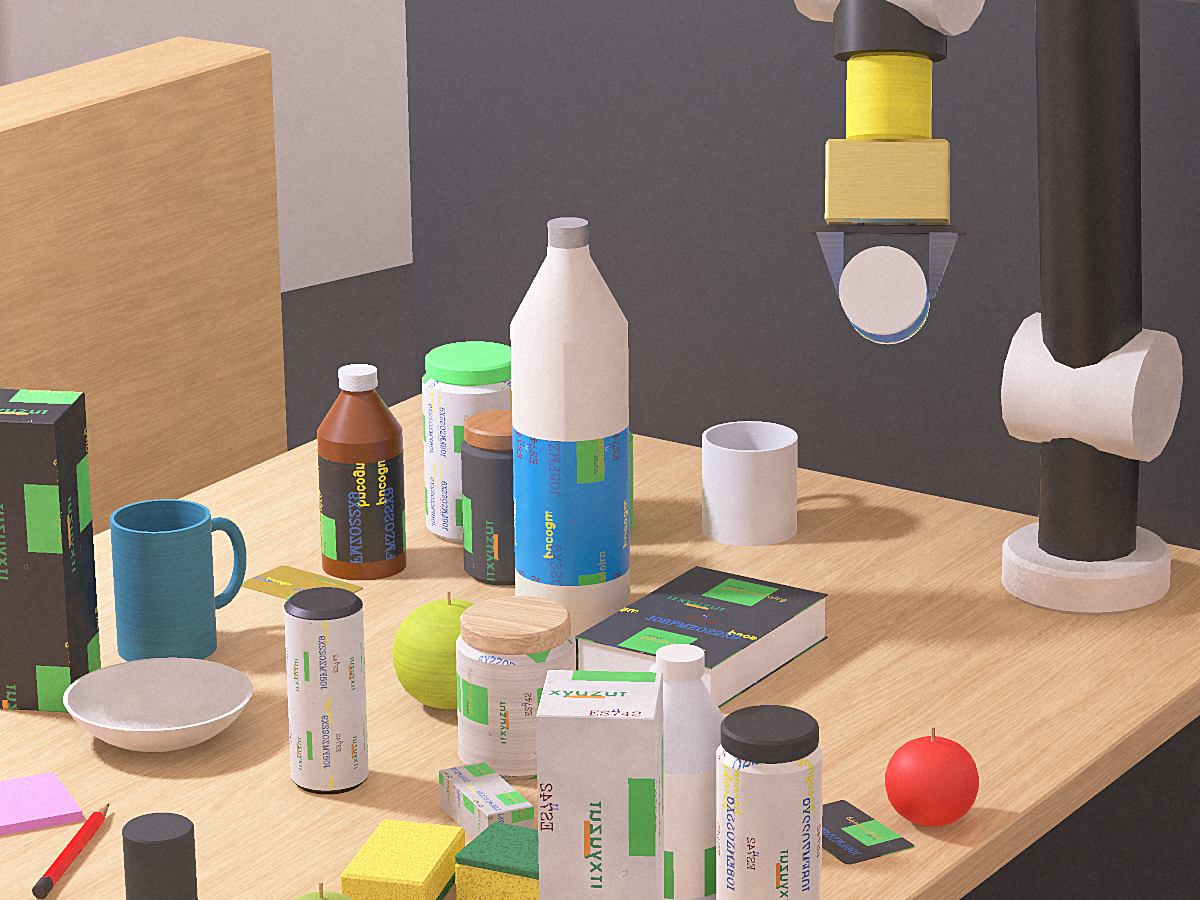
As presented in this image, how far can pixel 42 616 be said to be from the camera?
100.50 inches

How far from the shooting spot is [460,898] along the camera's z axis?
2266 millimetres

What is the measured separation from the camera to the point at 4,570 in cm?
254.6

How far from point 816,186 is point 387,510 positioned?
0.468 metres

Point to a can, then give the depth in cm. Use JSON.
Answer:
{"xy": [326, 690], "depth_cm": 240.6}

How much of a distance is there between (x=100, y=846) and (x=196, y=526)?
1.126 ft

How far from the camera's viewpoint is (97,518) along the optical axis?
3865mm

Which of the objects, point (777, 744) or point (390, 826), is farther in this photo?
point (390, 826)

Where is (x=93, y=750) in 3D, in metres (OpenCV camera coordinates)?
(-0.355, 0.211, 2.510)

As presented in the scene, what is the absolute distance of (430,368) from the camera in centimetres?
286.4

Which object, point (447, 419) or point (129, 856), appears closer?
point (129, 856)

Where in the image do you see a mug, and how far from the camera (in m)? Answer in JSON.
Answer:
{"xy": [749, 483], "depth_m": 2.867}

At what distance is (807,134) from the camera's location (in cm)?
296.6

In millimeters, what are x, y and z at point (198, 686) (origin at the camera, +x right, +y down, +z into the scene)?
(-289, 170, 2576)

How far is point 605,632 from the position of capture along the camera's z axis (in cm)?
261.6

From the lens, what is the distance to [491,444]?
2.766m

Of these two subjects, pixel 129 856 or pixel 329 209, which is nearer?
pixel 129 856

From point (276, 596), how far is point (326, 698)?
390mm

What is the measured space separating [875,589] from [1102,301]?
0.976 ft
